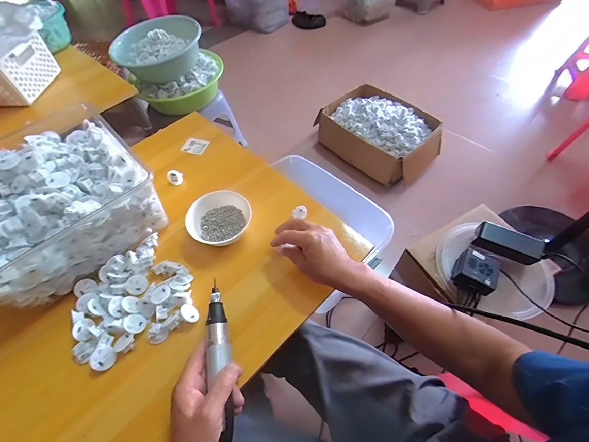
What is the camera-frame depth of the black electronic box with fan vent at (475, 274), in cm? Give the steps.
Edges: (454, 263), (498, 280)
Real size across the view ≈ 10.7 cm
Apparent size = √((498 - 454)² + (280 - 263)²) = 47 px
Focal length ≈ 290 px
Distance = focal length · real size / apparent size = 290 · 10.7 / 47 = 66.0 cm
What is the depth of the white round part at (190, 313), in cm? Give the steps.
Edges: (179, 313), (199, 313)
Real size across the view ≈ 3.2 cm
Apparent size = 199 - 179 = 20 px
Distance = focal length · real size / apparent size = 290 · 3.2 / 20 = 46.4 cm
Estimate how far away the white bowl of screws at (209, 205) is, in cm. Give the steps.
Edges: (185, 218), (251, 218)
Real size across the view ≈ 12.8 cm
Apparent size = 251 - 185 = 66 px
Distance = focal length · real size / apparent size = 290 · 12.8 / 66 = 56.2 cm
